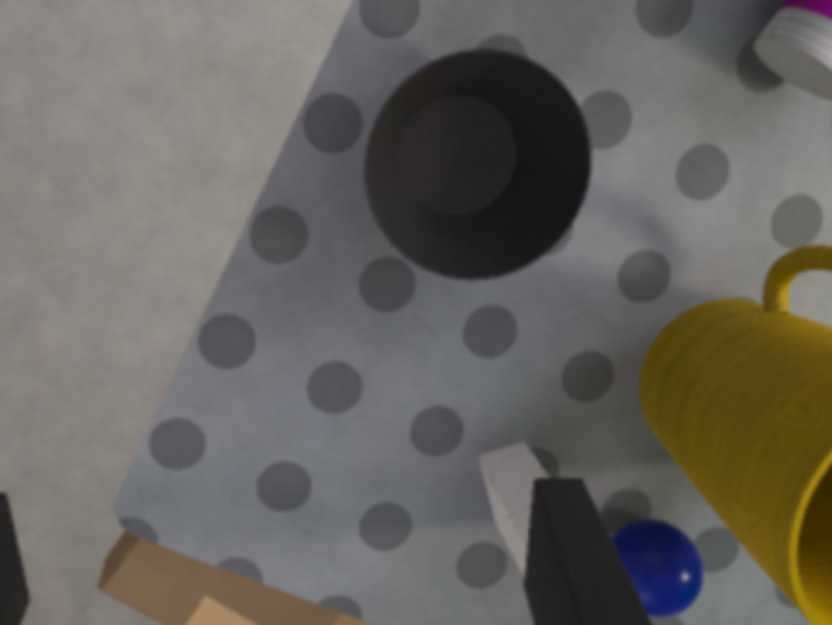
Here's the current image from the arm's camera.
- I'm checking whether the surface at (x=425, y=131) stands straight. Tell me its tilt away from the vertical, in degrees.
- 90 deg
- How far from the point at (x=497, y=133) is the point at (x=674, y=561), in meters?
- 0.202 m
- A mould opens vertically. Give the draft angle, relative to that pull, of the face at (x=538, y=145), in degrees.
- 33 deg
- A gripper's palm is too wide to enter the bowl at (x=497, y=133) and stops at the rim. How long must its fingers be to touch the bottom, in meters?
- 0.036 m
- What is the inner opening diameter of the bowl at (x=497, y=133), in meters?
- 0.086 m
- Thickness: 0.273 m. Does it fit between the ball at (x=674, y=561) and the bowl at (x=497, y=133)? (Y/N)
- N
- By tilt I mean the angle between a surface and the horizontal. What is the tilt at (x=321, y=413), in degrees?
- 0 deg
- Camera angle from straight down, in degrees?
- 20 deg
